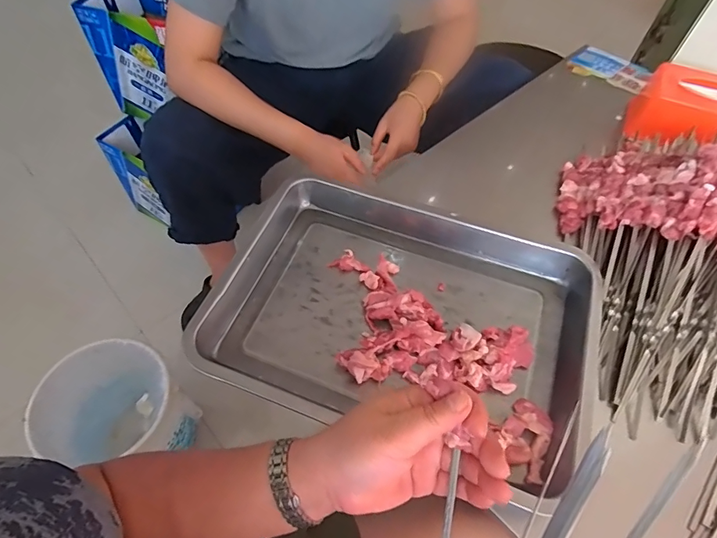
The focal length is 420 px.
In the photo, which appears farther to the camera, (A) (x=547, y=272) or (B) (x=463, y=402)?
(A) (x=547, y=272)

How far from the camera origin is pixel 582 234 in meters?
0.555

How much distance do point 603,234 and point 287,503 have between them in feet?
1.547

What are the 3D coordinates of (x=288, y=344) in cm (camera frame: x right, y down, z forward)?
(-7.7, 8.2, 44.3)

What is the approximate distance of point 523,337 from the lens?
1.456 feet

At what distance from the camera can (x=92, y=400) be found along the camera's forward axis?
78.9cm

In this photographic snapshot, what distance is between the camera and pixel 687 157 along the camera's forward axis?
20.03 inches

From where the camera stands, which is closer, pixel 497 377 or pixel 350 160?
pixel 497 377

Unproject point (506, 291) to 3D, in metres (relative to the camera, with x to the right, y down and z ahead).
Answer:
(0.172, 0.028, 0.496)

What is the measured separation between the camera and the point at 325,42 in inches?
32.94

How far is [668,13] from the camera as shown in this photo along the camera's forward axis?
121.0cm

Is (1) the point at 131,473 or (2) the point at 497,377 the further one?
(2) the point at 497,377

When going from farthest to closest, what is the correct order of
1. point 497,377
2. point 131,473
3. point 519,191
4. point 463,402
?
point 519,191 > point 497,377 > point 131,473 > point 463,402

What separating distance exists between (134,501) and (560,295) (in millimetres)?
467

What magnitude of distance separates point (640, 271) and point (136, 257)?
1.438 m

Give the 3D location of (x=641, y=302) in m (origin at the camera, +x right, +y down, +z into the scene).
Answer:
(0.306, 0.038, 0.468)

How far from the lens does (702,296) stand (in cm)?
45.9

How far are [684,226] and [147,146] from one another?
78.2 centimetres

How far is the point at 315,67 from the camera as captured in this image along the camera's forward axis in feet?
2.886

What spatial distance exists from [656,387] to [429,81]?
58.1 cm

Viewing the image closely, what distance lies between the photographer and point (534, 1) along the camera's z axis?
2.018 meters

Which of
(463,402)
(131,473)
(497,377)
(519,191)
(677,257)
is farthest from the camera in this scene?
(519,191)

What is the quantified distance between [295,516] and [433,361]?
0.707ft
